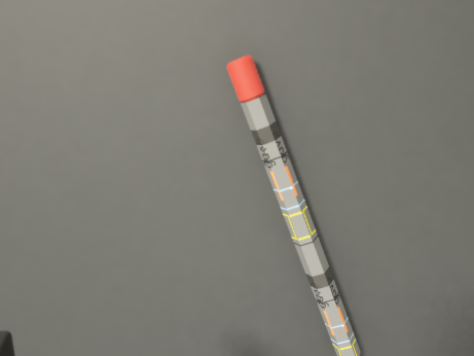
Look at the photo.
The pencil lies ahead of the gripper tips, along the gripper axis, by 64 mm.
In the wrist view, the vertical jog that puts the tool tip in line with the pencil is 4 mm up.
The fingertips would draw even with the surface at (394, 48) after a forward move of 69 mm.
